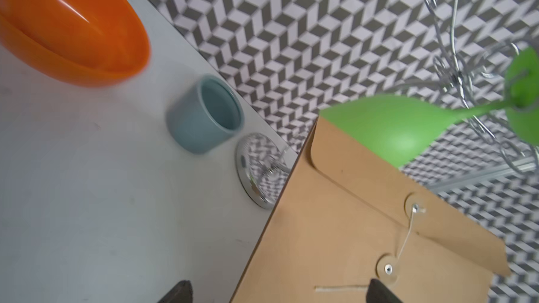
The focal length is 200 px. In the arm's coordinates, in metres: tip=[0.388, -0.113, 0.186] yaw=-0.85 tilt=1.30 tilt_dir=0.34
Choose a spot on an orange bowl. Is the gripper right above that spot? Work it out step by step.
Orange bowl: at (66, 23)
Spot straight below the gripper: (109, 302)
Offset right in the picture ≈ -0.148 m
Offset up in the picture ≈ 0.242 m
Picture right, in the arm's axes = (cos(yaw), sin(yaw)) = (cos(-0.85), sin(-0.85)) = (0.660, -0.751)
Picture up, in the arm's axes = (-sin(yaw), cos(yaw)) = (0.751, 0.660)
Move = offset right × picture right + offset up × picture up = -0.148 × (0.660, -0.751) + 0.242 × (0.751, 0.660) = (0.084, 0.271) m
New position = tip + move = (0.388, -0.113) + (0.084, 0.271) = (0.472, 0.158) m
Length of the move = √(0.084² + 0.271²) = 0.284 m
Lined up (within 0.02 m)? 0.284 ≥ 0.02, so no
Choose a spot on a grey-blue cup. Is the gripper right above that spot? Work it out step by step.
Grey-blue cup: at (204, 118)
Spot straight below the gripper: (109, 302)
Offset right in the picture ≈ 0.008 m
Offset up in the picture ≈ 0.190 m
Picture right, in the arm's axes = (cos(yaw), sin(yaw)) = (cos(-0.85), sin(-0.85)) = (0.660, -0.751)
Picture up, in the arm's axes = (-sin(yaw), cos(yaw)) = (0.751, 0.660)
Move = offset right × picture right + offset up × picture up = 0.008 × (0.660, -0.751) + 0.190 × (0.751, 0.660) = (0.148, 0.119) m
New position = tip + move = (0.388, -0.113) + (0.148, 0.119) = (0.536, 0.006) m
Length of the move = √(0.148² + 0.119²) = 0.190 m
Lined up (within 0.02 m)? 0.190 ≥ 0.02, so no
